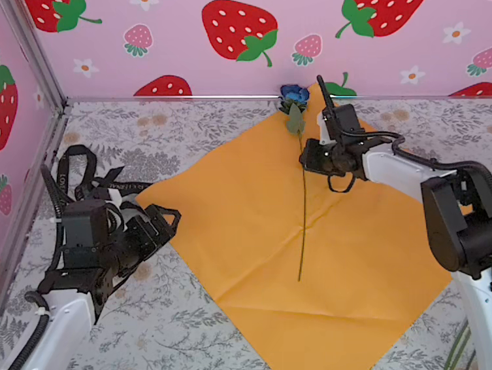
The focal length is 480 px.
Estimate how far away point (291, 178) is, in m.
1.087
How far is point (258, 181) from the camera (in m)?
1.075
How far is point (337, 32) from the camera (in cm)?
113.0
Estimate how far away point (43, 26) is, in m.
1.107
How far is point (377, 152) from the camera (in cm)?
80.0
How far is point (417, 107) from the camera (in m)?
1.234
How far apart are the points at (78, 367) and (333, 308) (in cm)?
46.6
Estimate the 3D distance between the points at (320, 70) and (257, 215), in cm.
42.3
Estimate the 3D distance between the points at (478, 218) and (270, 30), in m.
0.669
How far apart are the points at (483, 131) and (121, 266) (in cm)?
91.8
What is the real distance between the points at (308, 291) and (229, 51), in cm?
59.6
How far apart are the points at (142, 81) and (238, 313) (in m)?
0.647
